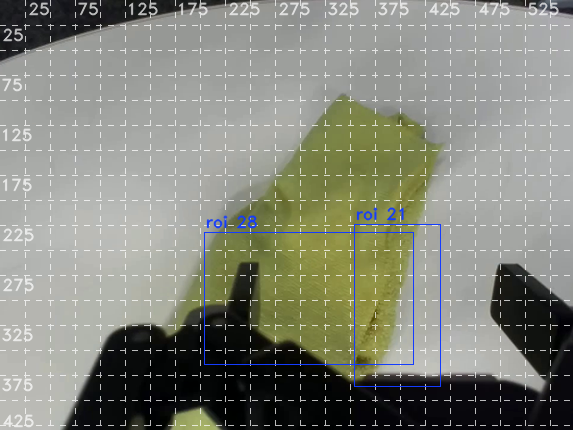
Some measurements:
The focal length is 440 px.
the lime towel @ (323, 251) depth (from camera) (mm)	266
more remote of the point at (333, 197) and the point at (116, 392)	point at (333, 197)
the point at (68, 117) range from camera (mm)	295
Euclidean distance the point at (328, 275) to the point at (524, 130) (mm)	145
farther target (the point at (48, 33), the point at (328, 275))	point at (48, 33)
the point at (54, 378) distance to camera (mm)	308
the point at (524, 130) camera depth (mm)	258
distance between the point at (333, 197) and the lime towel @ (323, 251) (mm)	33
